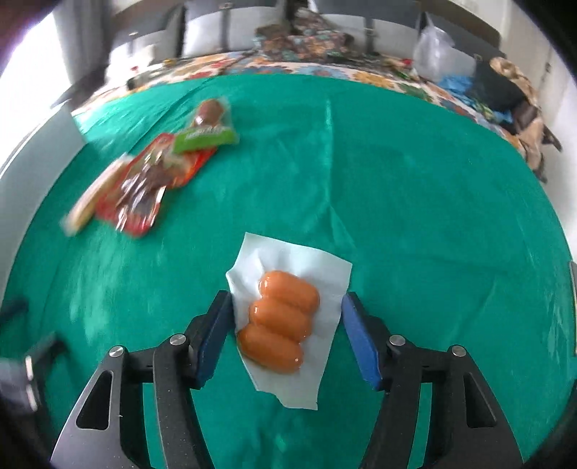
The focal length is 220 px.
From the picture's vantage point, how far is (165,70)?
2.335 ft

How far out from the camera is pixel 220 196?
17.1 centimetres

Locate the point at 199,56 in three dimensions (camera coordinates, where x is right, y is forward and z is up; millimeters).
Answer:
(-444, 800, 953)

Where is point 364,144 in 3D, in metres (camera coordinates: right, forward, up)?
(0.083, 0.208, 0.100)

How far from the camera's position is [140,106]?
303mm

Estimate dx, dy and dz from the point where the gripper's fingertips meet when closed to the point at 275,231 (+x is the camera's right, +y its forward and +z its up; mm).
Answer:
(-8, 24, 42)

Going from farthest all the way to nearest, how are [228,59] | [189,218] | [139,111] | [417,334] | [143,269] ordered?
1. [228,59]
2. [139,111]
3. [189,218]
4. [143,269]
5. [417,334]

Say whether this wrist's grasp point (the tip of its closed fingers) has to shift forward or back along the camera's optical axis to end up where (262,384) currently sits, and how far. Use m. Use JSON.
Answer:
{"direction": "back", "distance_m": 0.030}

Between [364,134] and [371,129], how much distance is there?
19mm

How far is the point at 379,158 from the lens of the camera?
196mm

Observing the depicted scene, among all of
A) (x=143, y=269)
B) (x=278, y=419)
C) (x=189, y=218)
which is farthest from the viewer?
(x=189, y=218)

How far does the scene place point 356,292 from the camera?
0.424 feet

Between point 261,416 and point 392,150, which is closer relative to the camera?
point 261,416

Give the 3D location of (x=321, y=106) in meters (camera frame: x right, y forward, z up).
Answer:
(0.047, 0.252, 0.174)

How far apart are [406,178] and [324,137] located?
9.3 centimetres

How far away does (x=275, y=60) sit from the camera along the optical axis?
619mm

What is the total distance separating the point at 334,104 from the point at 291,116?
0.242ft

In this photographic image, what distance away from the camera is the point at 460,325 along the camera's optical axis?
0.112 metres

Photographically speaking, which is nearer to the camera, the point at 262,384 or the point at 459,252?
the point at 262,384

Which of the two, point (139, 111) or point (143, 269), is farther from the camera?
point (139, 111)

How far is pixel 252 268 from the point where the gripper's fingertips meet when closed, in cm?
2.8

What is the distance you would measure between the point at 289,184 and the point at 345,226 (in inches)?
2.25

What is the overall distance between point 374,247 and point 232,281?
0.317ft

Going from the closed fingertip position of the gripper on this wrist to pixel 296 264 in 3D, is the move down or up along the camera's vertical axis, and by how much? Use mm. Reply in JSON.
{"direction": "up", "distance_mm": 22}

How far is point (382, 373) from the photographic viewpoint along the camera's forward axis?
0.059m

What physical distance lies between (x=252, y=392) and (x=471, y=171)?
0.322 m

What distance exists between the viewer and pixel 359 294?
0.422 feet
